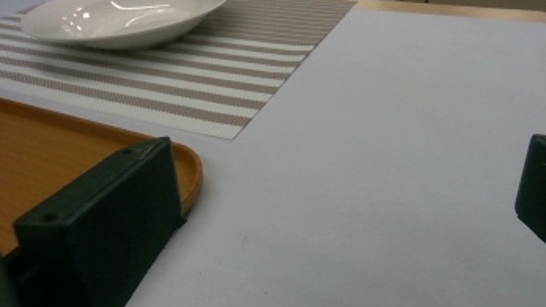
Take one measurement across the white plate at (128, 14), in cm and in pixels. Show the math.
Actual span ≈ 18.8 cm
Edges: (23, 29), (225, 0)
Apparent span = sqrt((225 - 23)^2 + (29 - 0)^2) = 204 px
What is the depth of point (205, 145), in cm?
22.7
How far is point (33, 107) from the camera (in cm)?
25.0
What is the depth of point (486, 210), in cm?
17.2
